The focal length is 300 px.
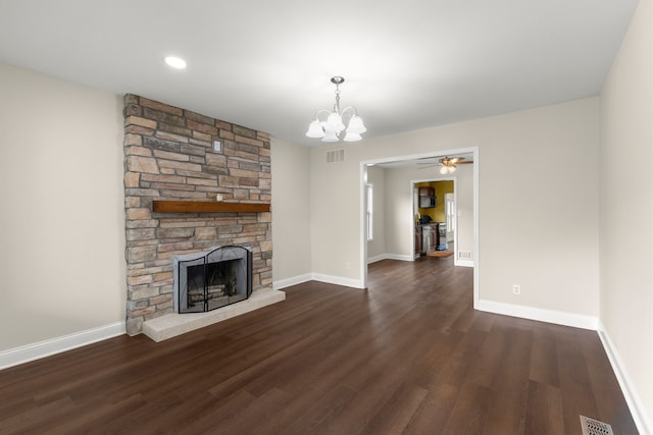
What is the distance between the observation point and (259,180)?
15.4 feet

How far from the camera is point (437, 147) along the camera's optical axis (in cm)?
437

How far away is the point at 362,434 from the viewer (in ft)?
5.90

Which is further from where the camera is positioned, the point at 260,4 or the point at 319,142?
the point at 319,142

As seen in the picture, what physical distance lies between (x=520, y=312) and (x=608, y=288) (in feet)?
3.54

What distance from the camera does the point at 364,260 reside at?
17.1 feet

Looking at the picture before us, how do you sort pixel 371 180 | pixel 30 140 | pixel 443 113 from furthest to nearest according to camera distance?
pixel 371 180 > pixel 443 113 > pixel 30 140

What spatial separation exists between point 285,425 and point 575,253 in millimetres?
3599

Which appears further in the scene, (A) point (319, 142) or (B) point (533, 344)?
(A) point (319, 142)

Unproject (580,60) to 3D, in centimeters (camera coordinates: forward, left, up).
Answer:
(251, -214, 133)

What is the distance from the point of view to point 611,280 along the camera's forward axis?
267 centimetres

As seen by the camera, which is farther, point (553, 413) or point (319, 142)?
point (319, 142)

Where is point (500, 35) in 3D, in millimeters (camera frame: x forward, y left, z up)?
(2133, -1252, 1315)

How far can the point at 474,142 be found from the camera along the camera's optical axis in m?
4.05

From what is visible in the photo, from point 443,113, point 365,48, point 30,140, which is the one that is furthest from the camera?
point 443,113

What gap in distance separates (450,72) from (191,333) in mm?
3800

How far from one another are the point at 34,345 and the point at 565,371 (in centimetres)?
471

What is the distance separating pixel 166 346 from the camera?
3.00 metres

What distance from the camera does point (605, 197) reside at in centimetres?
289

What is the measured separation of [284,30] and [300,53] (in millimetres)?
317

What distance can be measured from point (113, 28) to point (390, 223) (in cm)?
717

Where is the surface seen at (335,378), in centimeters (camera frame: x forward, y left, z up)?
(242, -7, -132)

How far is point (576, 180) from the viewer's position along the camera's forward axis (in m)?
3.38
